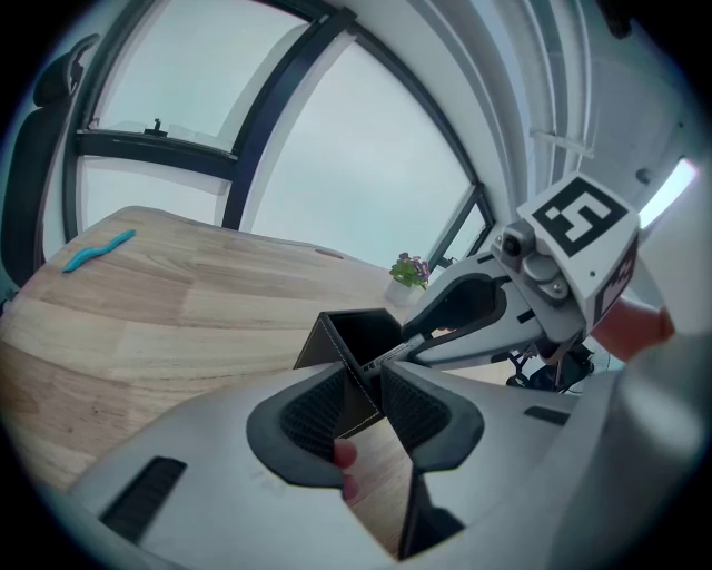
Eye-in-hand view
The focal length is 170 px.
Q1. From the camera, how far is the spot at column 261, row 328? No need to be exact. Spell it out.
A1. Two hundred sixteen millimetres.

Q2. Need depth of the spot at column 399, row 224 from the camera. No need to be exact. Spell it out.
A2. One thousand two hundred four millimetres.

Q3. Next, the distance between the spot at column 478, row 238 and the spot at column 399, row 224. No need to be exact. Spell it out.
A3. One thousand five hundred thirty-three millimetres.

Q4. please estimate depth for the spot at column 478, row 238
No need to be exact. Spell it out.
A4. One thousand nine hundred sixty-one millimetres.

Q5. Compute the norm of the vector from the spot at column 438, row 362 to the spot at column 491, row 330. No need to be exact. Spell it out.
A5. Forty-six millimetres.

